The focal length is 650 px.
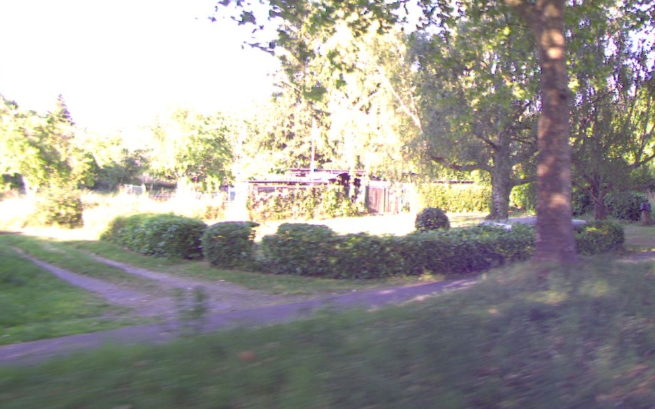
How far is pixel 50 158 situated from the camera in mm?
31345

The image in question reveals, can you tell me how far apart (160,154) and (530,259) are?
35.5 metres

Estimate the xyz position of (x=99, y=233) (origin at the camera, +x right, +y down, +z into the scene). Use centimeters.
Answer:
(-764, 91, 2265)

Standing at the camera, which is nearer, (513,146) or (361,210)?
(513,146)

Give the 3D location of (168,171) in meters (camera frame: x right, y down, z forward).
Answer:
(-10.49, -2.16, 44.18)

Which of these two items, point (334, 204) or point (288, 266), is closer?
point (288, 266)

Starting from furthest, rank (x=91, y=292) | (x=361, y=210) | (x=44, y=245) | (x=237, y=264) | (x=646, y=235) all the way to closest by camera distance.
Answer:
(x=361, y=210) → (x=646, y=235) → (x=44, y=245) → (x=237, y=264) → (x=91, y=292)

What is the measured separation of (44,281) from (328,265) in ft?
20.9

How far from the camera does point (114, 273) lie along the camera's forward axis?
52.8 ft

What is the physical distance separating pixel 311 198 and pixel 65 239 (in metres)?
12.2

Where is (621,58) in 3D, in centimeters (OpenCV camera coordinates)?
(832, -396, 1780)

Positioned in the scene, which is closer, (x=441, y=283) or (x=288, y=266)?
(x=441, y=283)

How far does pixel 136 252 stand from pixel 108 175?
1128 inches

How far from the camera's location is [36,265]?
17651mm

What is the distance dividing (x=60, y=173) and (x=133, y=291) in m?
19.3

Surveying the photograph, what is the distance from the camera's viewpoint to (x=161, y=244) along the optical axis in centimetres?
1864

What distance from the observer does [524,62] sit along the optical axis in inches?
519

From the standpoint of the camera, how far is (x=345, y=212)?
32876mm

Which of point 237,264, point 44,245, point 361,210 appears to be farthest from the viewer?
point 361,210

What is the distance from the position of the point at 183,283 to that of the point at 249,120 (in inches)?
1649

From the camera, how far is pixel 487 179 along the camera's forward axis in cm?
1930

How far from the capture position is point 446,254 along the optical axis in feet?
51.4

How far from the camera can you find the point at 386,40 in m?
23.0
